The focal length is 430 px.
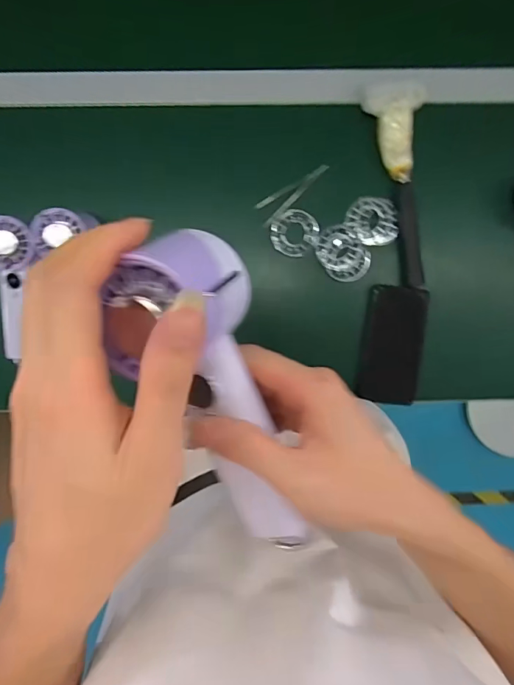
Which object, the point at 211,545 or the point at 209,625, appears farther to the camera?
the point at 211,545

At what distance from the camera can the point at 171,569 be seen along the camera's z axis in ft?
0.910

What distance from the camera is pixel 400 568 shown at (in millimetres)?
331

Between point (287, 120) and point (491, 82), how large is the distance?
34.4 centimetres

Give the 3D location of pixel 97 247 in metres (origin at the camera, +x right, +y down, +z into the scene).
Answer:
(-0.061, -0.036, 0.166)

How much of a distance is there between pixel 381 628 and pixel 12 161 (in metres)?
0.901

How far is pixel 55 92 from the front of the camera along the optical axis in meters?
0.707

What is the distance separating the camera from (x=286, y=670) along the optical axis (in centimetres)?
20.9

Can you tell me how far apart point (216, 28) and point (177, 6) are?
0.242 ft

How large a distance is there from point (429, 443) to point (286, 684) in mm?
1320

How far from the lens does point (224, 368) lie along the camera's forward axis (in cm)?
21.7

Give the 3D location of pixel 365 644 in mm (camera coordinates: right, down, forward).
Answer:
(54, 151, 216)

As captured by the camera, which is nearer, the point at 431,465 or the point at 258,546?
the point at 258,546

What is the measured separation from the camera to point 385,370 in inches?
23.29

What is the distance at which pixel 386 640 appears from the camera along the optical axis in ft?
0.733

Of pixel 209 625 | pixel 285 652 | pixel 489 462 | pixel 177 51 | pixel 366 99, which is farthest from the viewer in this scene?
pixel 489 462

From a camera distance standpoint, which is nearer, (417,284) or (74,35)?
(417,284)

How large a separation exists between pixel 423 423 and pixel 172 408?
1.368 meters

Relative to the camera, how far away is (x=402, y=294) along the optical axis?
0.570 meters

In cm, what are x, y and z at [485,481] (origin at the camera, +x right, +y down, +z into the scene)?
(74.4, 45.1, 141.3)

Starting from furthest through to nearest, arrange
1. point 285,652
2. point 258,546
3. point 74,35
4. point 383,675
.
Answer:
point 74,35 → point 258,546 → point 285,652 → point 383,675

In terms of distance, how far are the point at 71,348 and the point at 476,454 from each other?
4.899 ft

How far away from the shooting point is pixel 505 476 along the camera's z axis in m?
1.399
